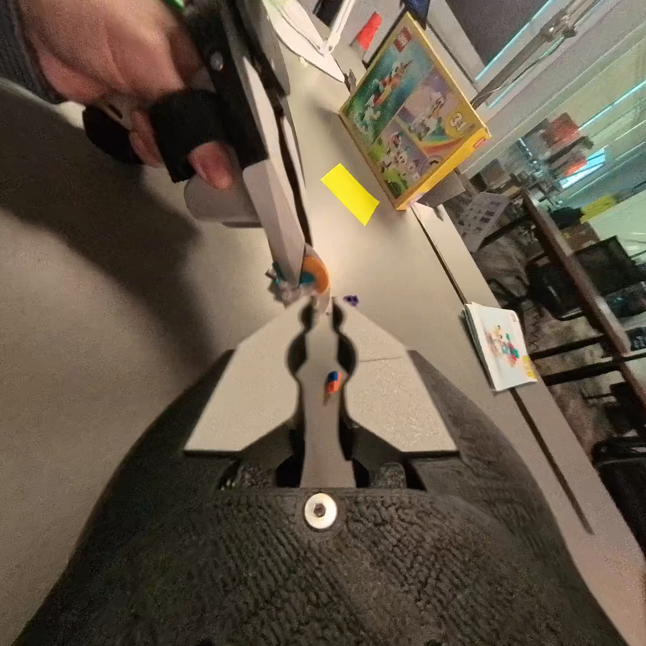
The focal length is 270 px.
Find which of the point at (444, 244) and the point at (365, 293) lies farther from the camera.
the point at (444, 244)
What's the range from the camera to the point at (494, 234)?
roughly 2.28 m
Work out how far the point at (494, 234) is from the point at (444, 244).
roughly 2.24 m
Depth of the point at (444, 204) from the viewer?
roughly 3.24 m
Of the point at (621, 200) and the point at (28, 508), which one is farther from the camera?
the point at (621, 200)
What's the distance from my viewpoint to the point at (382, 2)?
roughly 2.10 m
